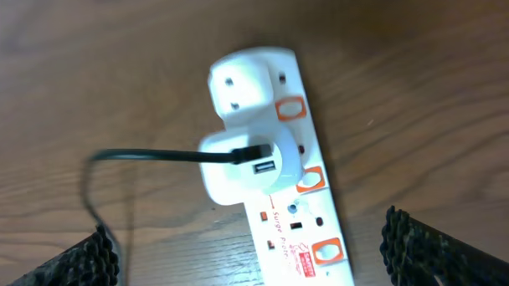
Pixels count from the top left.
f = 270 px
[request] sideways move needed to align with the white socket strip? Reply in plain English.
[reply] The lateral move that lines the hand up with the white socket strip is 4.6 cm right.
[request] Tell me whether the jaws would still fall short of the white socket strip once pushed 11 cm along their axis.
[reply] No.
